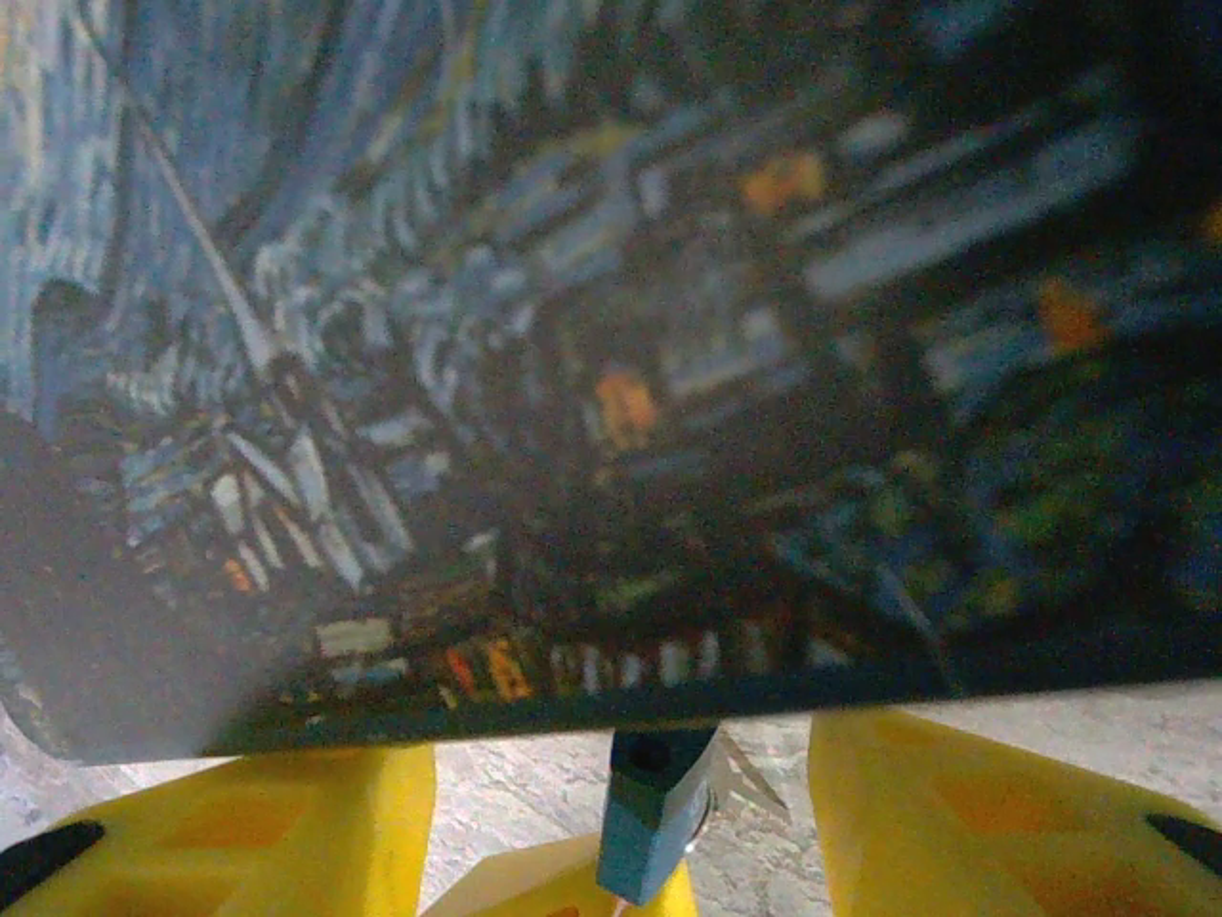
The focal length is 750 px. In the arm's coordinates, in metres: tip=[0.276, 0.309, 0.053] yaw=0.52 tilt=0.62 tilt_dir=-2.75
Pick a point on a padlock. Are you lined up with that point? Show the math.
Padlock: at (652, 810)
Spot straight below the gripper: (622, 741)
Error right in the picture ~ 0.008 m
Error up in the picture ~ -0.002 m
Picture right, in the arm's axes = (cos(yaw), sin(yaw)) = (cos(0.52), sin(0.52)) = (0.868, 0.497)
Picture up, in the arm's axes = (-sin(yaw), cos(yaw)) = (-0.497, 0.868)
Move = error right * picture right + error up * picture up = 0.008 * (0.868, 0.497) + (-0.002) * (-0.497, 0.868) = (0.008, 0.002) m
Target = tip + move = (0.276, 0.309) + (0.008, 0.002) = (0.284, 0.311) m
Distance to move = sqrt(0.008**2 + 0.002**2) = 0.008 m
Lined up (within 0.02 m)? 0.008 < 0.02, so yes
